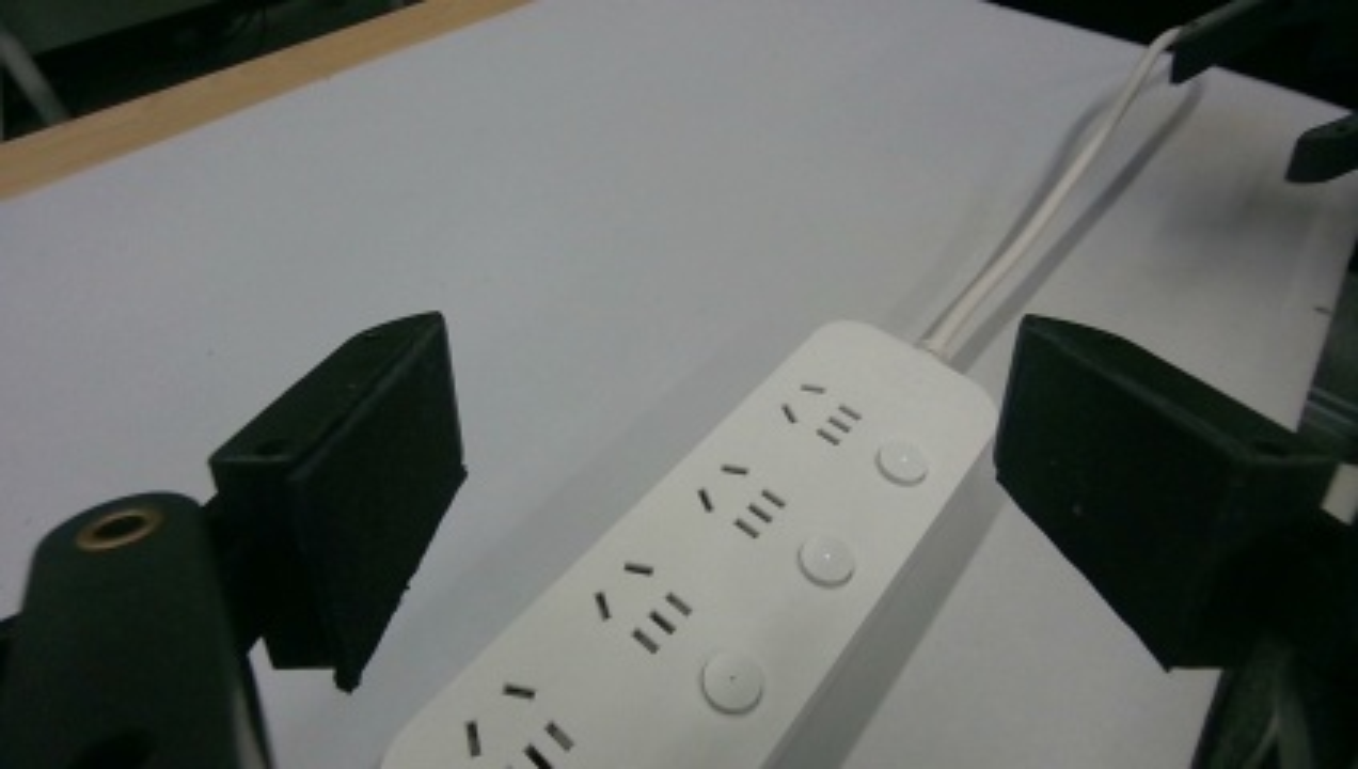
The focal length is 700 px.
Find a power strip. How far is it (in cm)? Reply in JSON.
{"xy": [770, 562], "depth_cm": 18.9}
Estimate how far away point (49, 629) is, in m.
0.054
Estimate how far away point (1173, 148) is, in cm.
39.6
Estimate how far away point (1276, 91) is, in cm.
44.4
